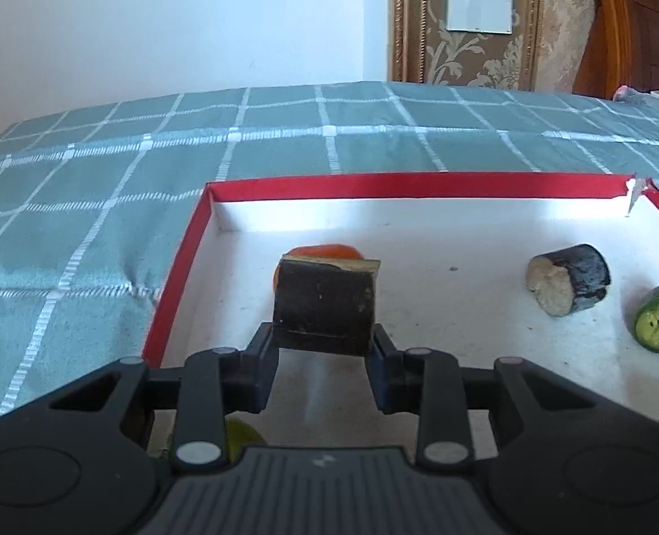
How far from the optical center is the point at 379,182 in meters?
0.251

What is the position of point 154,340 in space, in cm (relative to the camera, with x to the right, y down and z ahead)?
(-6.8, 3.0, 15.4)

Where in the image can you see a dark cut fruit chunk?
(326,305)

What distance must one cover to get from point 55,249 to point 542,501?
297 mm

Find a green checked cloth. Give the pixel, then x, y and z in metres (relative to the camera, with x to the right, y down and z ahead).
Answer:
[52,223], at (-0.211, -0.029, 0.270)

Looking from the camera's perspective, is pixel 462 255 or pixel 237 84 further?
pixel 237 84

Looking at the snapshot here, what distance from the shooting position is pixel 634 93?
0.823 meters

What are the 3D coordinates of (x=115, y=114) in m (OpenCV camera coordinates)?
(-0.272, -0.189, 0.459)

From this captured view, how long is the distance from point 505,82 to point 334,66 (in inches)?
15.53

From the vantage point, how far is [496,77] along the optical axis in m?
0.803

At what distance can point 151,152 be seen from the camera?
14.25 inches

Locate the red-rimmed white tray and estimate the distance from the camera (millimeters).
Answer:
[176,268], 188 millimeters

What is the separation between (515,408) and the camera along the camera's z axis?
7.5cm

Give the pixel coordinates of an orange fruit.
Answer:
[323,249]

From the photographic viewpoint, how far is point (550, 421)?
0.220 feet

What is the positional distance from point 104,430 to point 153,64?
747mm

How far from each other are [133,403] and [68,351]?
139mm

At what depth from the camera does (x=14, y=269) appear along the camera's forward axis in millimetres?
226

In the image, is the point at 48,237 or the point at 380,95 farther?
the point at 380,95

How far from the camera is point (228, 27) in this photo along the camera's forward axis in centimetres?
64.7

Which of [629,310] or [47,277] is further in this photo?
[47,277]
